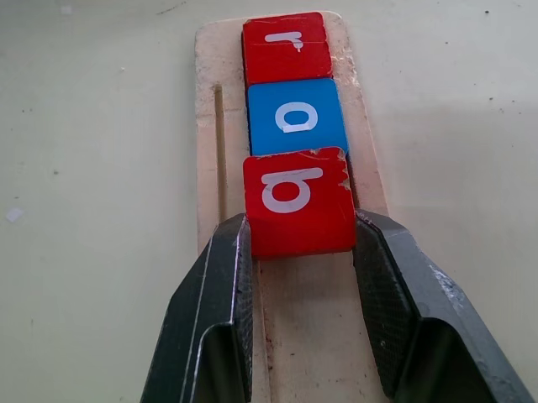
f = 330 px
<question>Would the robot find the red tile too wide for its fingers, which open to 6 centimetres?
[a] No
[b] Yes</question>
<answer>a</answer>
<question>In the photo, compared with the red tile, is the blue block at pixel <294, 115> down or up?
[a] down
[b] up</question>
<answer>b</answer>
